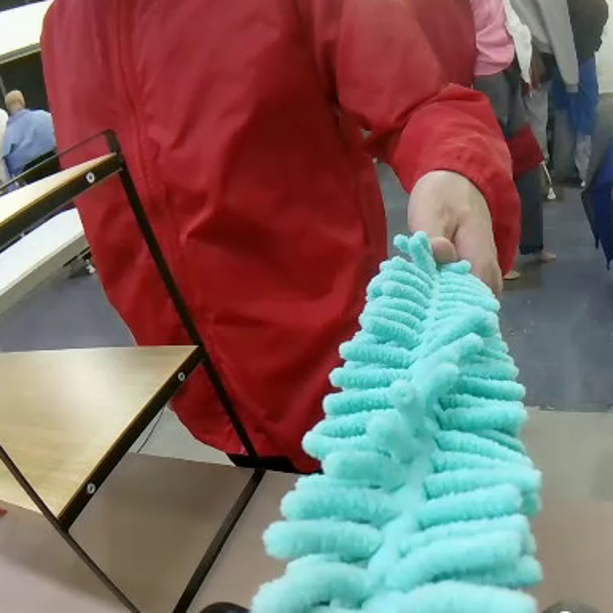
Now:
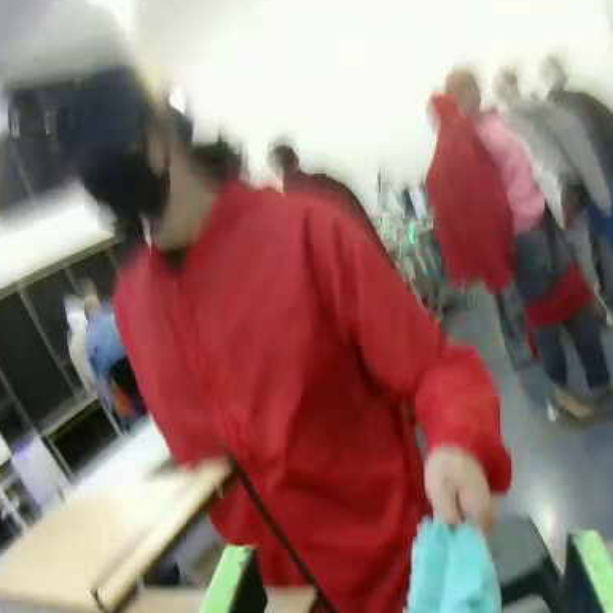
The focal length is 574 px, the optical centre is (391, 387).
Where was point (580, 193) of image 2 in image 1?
[548, 63]
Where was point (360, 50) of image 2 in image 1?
out of view
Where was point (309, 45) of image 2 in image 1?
out of view
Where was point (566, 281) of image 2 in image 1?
[517, 136]
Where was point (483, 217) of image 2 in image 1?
[446, 52]
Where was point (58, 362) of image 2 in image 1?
out of view
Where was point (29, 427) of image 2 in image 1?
out of view
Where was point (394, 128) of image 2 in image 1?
out of view
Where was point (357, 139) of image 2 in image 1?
out of view
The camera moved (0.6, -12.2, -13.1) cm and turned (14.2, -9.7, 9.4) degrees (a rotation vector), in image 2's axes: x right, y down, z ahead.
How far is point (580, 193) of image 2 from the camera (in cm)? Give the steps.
In image 1: (548, 63)
Lens distortion: too large to triangulate
Depth by eye ≈ 316.9 cm
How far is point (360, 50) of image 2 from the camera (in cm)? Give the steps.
In image 1: out of view, so can't triangulate
Depth by eye ≈ 516.2 cm
